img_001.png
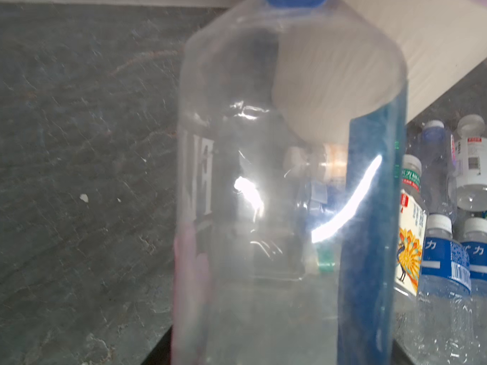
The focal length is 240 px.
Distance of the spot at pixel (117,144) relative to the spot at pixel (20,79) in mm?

About 150 mm

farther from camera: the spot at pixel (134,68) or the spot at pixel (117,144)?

The spot at pixel (134,68)

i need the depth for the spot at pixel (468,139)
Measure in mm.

About 354 mm

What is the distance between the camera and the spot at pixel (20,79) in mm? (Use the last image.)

About 344 mm

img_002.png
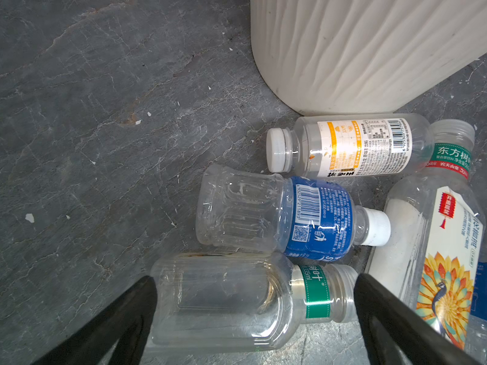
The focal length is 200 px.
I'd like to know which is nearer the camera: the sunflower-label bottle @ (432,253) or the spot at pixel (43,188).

The sunflower-label bottle @ (432,253)

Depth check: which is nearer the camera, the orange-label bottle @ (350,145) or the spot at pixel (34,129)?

The orange-label bottle @ (350,145)

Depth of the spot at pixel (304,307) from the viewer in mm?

About 152 mm

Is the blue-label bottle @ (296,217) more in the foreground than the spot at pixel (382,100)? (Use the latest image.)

Yes

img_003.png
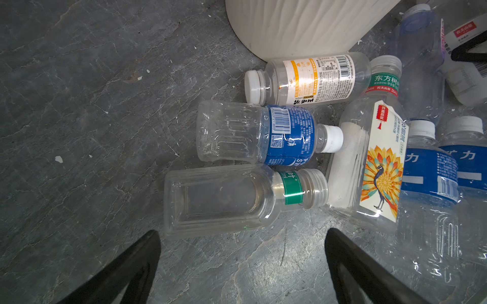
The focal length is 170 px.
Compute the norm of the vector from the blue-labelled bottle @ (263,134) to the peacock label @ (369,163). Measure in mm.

About 108 mm

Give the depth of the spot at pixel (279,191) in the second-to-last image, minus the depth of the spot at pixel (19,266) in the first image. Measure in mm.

-100 mm

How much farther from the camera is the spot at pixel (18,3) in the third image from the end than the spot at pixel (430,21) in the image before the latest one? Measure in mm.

297 mm

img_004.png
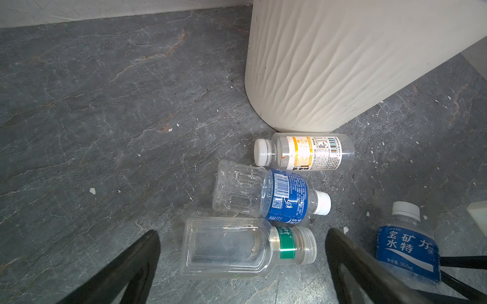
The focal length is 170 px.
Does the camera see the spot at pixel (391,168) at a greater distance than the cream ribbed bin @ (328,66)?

Yes

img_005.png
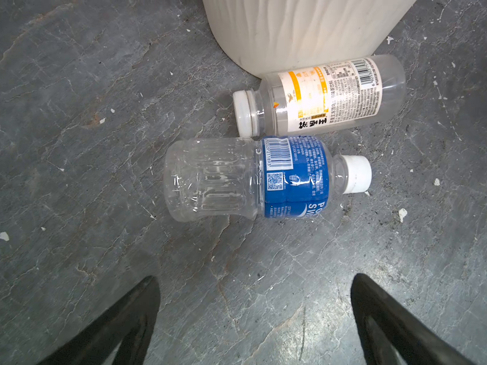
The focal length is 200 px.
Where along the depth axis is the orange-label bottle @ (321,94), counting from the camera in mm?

About 160 mm

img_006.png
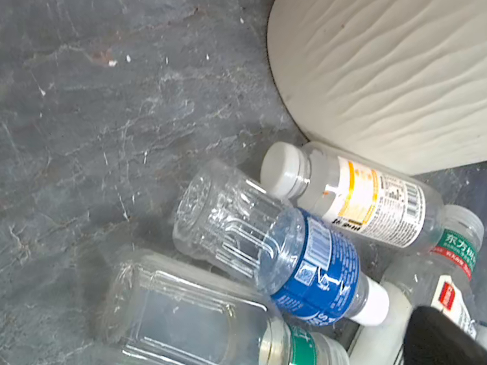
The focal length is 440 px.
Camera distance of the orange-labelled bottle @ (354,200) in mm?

About 346 mm

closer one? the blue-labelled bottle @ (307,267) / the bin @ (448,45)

The bin

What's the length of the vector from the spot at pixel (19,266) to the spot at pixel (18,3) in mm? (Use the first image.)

About 375 mm

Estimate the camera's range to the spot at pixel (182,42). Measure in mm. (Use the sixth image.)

About 363 mm

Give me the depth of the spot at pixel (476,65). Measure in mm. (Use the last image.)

About 263 mm

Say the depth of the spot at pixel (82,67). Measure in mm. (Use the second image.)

About 241 mm

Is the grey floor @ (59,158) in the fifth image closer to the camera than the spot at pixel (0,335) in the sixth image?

Yes

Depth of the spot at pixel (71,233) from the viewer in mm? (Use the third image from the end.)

About 217 mm

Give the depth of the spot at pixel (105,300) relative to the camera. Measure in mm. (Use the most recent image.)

About 296 mm

